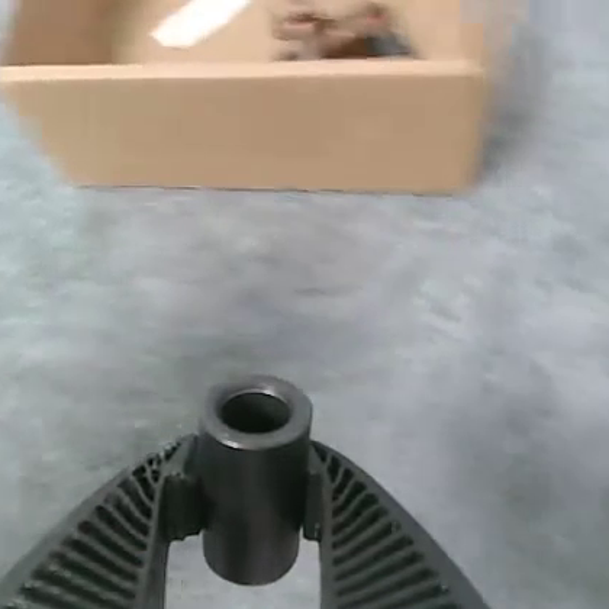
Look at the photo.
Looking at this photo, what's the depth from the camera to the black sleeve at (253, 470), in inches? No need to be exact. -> 4
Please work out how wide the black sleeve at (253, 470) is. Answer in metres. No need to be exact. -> 0.02
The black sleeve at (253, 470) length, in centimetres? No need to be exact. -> 4
